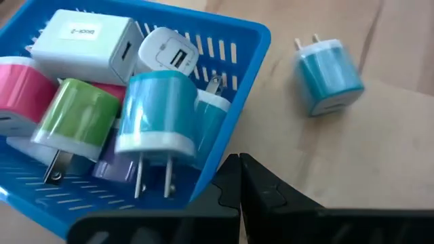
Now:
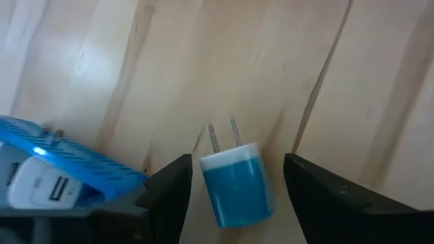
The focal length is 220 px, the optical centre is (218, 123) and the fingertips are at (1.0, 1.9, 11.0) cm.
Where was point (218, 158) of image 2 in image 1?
[307, 50]
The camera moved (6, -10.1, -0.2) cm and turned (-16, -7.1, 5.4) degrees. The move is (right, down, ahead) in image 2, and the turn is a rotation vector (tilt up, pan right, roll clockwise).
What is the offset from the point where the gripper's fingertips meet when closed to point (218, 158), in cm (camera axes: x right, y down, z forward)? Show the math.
In image 1: (307, 50)
Lens distortion: small
With the camera's turn undone = (307, 50) rotated by (16, 7.1, -5.4) degrees = (346, -48)
Shift in y = -48 - 158 = -206 px
Pixels from centre = -48 - 123 = -171 px
Depth = (focal length * move down - pixels from centre * move ahead) / shift = (220 * (-10.1) - (-171) * (-0.2)) / (-206) = (-2222 - 34.2) / (-206) = -2256.2 / (-206) = 11.0 cm
Right of the camera = (x - centre x) * depth / focal length = (218 - 218) * 11.0 / 220 = 0.0 cm
Down from the camera = (y - centre y) * depth / focal length = (158 - 123) * 11.0 / 220 = 1.8 cm
From the fingertips = (right, down, depth) - fingertips = (0.0, 1.8, 11.0) - (1.0, 1.9, 11.0) = (-1.0, -0.1, 0.0) cm
Between the fingers? yes
